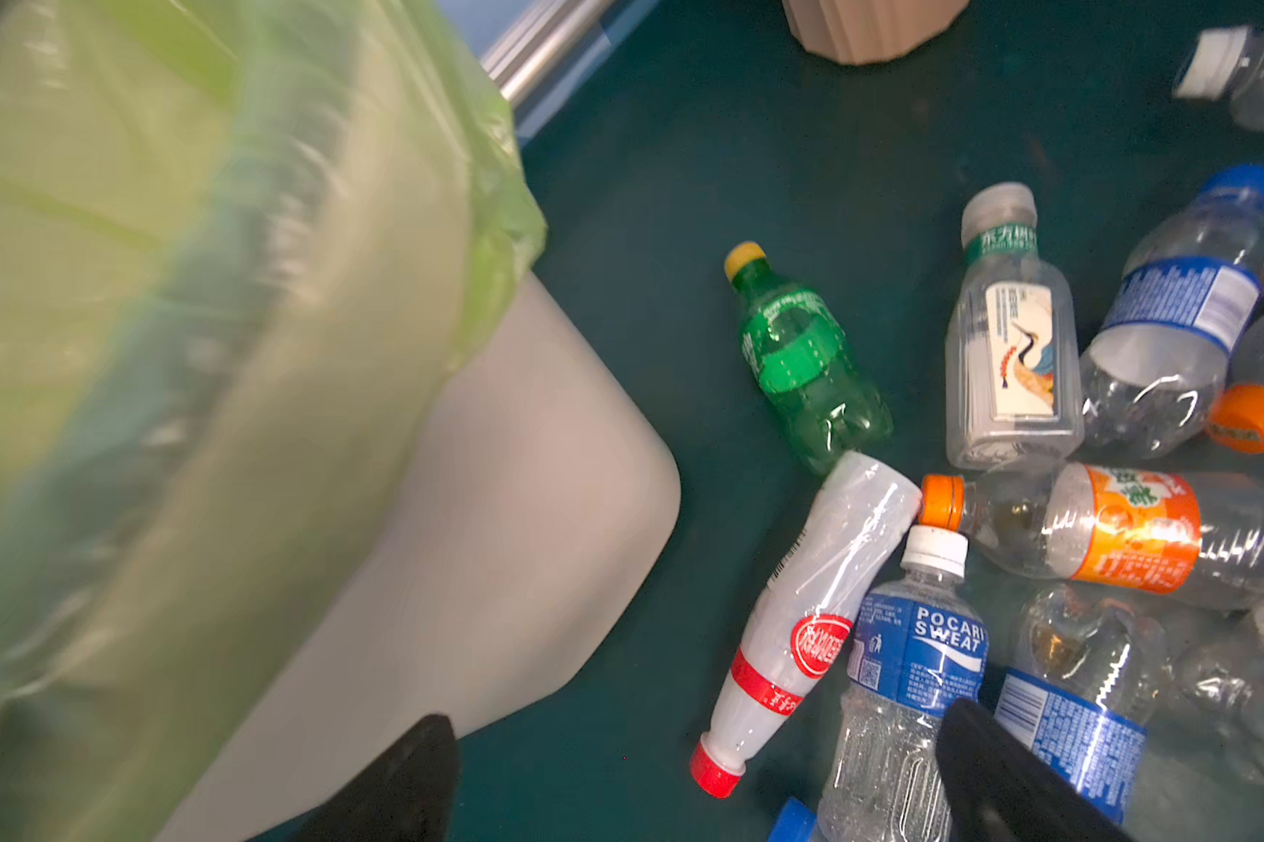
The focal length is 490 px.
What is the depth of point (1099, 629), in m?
0.23
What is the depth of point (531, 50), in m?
0.39
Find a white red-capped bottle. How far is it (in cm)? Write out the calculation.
Pixel: (863, 510)
Edges: (705, 790), (888, 467)
Apparent span = sqrt((888 - 705)^2 + (790 - 467)^2) = 371 px
Real span ≈ 20.3 cm
Distance = focal length * real span / apparent span = 490 * 20.3 / 371 = 26.8 cm
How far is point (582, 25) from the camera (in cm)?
40.0
